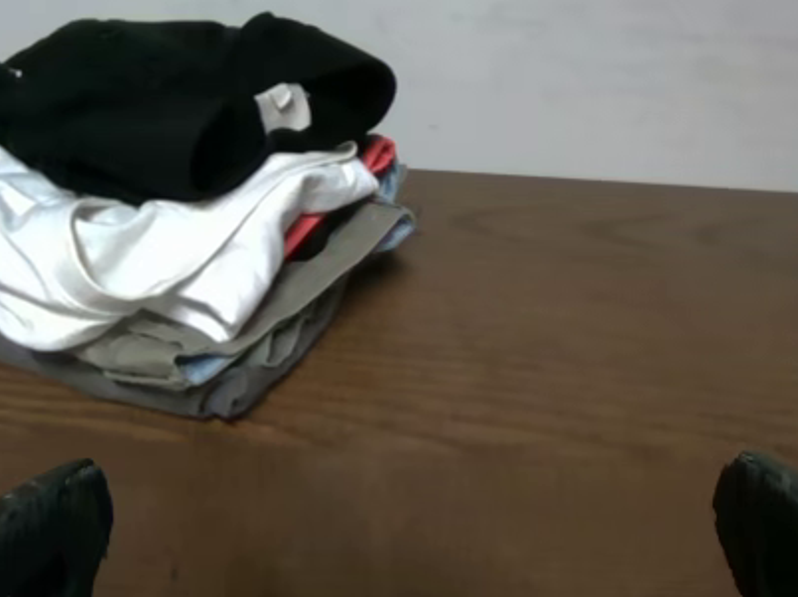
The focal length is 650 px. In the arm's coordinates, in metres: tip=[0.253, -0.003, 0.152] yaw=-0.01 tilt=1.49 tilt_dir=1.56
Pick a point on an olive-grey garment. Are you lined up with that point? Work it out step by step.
Olive-grey garment: pixel (223, 399)
Spot straight below the gripper: below the picture
Gap right in the picture ≈ -0.080 m
Gap up in the picture ≈ 0.167 m
Picture right, in the arm's axes = (cos(yaw), sin(yaw)) = (cos(-0.01), sin(-0.01)) = (1.000, -0.010)
Picture up, in the arm's axes = (-sin(yaw), cos(yaw)) = (0.010, 1.000)
Move = gap right * picture right + gap up * picture up = -0.080 * (1.000, -0.010) + 0.167 * (0.010, 1.000) = (-0.078, 0.168) m
Target = tip + move = (0.253, -0.003) + (-0.078, 0.168) = (0.175, 0.165) m
Length of the move = sqrt((-0.078)^2 + 0.168^2) = 0.185 m
Lined up (within 0.02 m)? 0.185 >= 0.02, so no
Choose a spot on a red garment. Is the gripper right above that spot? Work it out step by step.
Red garment: pixel (382, 151)
Spot straight below the gripper: below the picture
Gap right in the picture ≈ -0.016 m
Gap up in the picture ≈ 0.339 m
Picture right, in the arm's axes = (cos(yaw), sin(yaw)) = (cos(-0.01), sin(-0.01)) = (1.000, -0.010)
Picture up, in the arm's axes = (-sin(yaw), cos(yaw)) = (0.010, 1.000)
Move = gap right * picture right + gap up * picture up = -0.016 * (1.000, -0.010) + 0.339 * (0.010, 1.000) = (-0.013, 0.339) m
Target = tip + move = (0.253, -0.003) + (-0.013, 0.339) = (0.240, 0.336) m
Length of the move = sqrt((-0.013)^2 + 0.339^2) = 0.339 m
Lined up (within 0.02 m)? 0.339 >= 0.02, so no
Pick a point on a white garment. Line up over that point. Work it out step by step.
White garment: pixel (78, 260)
Spot straight below the gripper: below the picture
Gap right in the picture ≈ -0.140 m
Gap up in the picture ≈ 0.173 m
Picture right, in the arm's axes = (cos(yaw), sin(yaw)) = (cos(-0.01), sin(-0.01)) = (1.000, -0.010)
Picture up, in the arm's axes = (-sin(yaw), cos(yaw)) = (0.010, 1.000)
Move = gap right * picture right + gap up * picture up = -0.140 * (1.000, -0.010) + 0.173 * (0.010, 1.000) = (-0.138, 0.174) m
Target = tip + move = (0.253, -0.003) + (-0.138, 0.174) = (0.115, 0.171) m
Length of the move = sqrt((-0.138)^2 + 0.174^2) = 0.222 m
Lined up before the move (within 0.02 m)? 0.222 >= 0.02, so no
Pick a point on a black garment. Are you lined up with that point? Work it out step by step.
Black garment: pixel (118, 104)
Spot straight below the gripper: below the picture
Gap right in the picture ≈ -0.155 m
Gap up in the picture ≈ 0.265 m
Picture right, in the arm's axes = (cos(yaw), sin(yaw)) = (cos(-0.01), sin(-0.01)) = (1.000, -0.010)
Picture up, in the arm's axes = (-sin(yaw), cos(yaw)) = (0.010, 1.000)
Move = gap right * picture right + gap up * picture up = -0.155 * (1.000, -0.010) + 0.265 * (0.010, 1.000) = (-0.152, 0.267) m
Target = tip + move = (0.253, -0.003) + (-0.152, 0.267) = (0.101, 0.264) m
Length of the move = sqrt((-0.152)^2 + 0.267^2) = 0.307 m
Lined up (within 0.02 m)? 0.307 >= 0.02, so no
